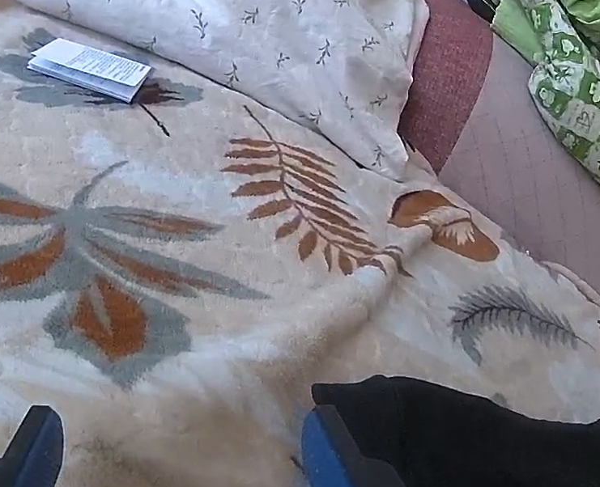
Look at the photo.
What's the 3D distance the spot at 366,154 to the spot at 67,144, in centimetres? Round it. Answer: 28
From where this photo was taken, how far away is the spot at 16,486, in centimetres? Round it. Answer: 7
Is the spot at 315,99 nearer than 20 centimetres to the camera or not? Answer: No
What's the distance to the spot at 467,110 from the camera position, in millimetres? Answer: 554
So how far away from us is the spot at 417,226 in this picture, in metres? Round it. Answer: 0.40
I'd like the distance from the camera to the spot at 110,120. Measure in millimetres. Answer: 302
